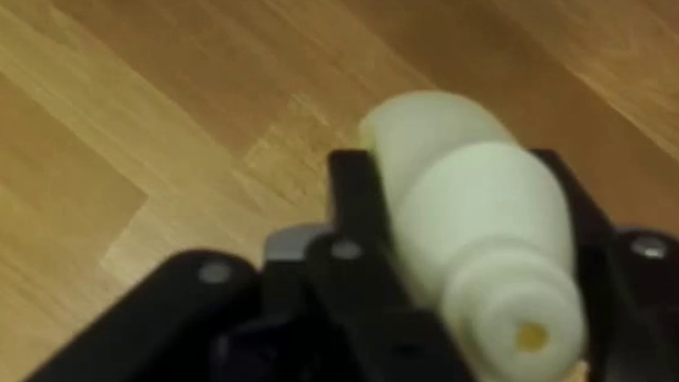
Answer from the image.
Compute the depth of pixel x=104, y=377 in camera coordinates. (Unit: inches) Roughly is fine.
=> 4 in.
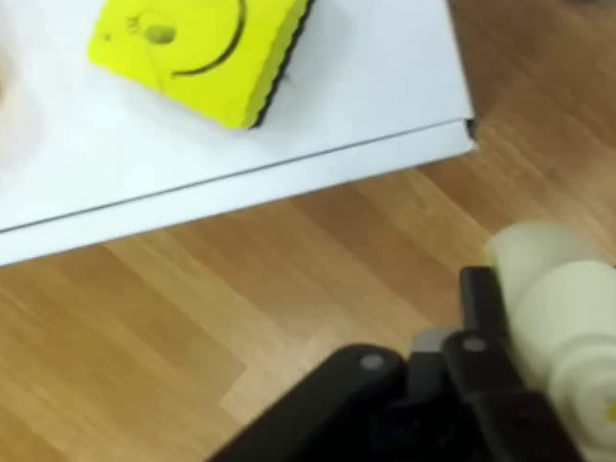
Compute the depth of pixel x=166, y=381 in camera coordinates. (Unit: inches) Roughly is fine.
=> 15 in.
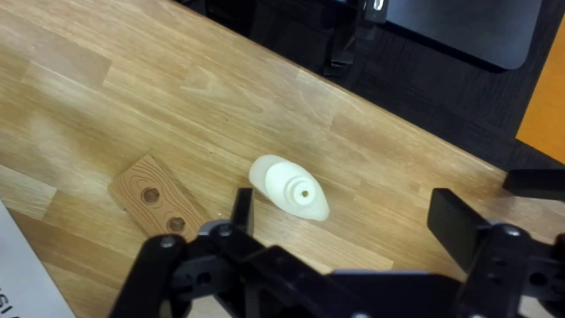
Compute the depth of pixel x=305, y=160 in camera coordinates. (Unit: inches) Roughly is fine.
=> 11 in.
